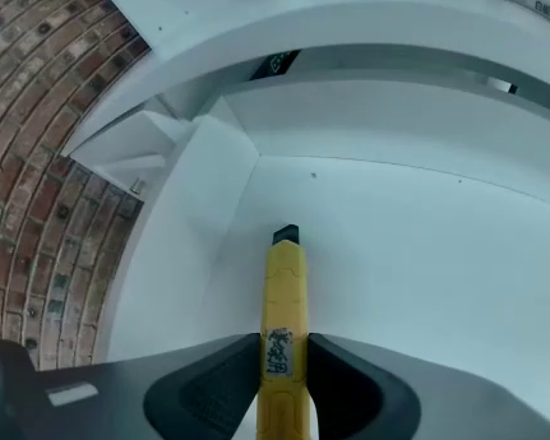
The z-distance from the camera to pixel column 308, row 110 is 0.136m.
The segment joining pixel column 165, row 80 and pixel column 157, row 262 has a length of 0.114m.
From the look of it, pixel column 365, row 130 is 0.132m from the camera.
The distance from the camera to pixel column 374, row 130 comes out to 0.128m.
The estimated depth of pixel column 327, row 313 from the camera is 0.122m.
Pixel column 165, row 80 lies at roughly 0.092m from the camera.
Pixel column 447, row 282 has a depth from the camera of 0.100m.
